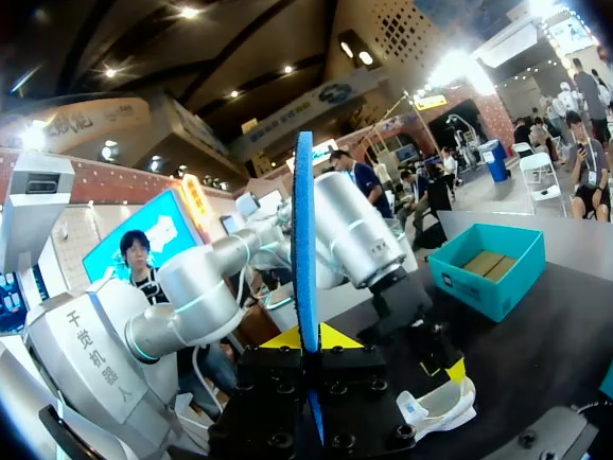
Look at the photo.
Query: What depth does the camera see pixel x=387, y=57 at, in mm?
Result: Around 4836mm.
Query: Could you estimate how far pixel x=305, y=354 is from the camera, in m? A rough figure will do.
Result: Around 0.08m.
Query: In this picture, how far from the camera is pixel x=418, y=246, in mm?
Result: Around 2544mm.
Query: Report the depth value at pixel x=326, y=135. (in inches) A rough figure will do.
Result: Around 272in.
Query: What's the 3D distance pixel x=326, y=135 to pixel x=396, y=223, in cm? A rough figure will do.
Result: Around 609cm.
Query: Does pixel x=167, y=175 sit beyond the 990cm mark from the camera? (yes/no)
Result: No.
